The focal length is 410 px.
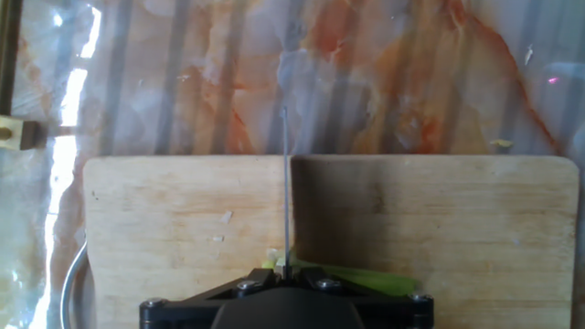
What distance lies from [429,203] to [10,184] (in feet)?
0.986

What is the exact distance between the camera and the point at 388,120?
0.957 feet

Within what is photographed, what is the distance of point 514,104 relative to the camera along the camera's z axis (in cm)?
28.8

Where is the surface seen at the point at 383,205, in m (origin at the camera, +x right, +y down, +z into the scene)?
(0.060, 0.030, 0.280)

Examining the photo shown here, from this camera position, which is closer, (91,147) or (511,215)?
(511,215)

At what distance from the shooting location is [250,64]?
0.292 meters

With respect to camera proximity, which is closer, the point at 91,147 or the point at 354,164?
the point at 354,164

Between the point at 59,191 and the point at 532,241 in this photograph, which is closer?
the point at 532,241

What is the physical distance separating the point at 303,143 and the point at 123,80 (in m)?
0.135

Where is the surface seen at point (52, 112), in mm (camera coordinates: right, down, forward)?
(-175, -35, 299)

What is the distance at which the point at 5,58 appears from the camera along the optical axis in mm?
294

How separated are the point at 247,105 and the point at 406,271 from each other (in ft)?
0.524

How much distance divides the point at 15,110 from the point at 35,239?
0.315ft

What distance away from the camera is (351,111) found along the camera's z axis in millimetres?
292

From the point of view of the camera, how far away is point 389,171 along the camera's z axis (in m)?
0.279

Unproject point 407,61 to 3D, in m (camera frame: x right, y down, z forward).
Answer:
(0.078, -0.069, 0.288)

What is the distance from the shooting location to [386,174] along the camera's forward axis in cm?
27.9

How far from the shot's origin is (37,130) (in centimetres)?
30.0

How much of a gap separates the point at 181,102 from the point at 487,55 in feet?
0.710

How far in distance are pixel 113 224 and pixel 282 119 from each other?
5.43 inches

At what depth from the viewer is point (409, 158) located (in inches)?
10.96
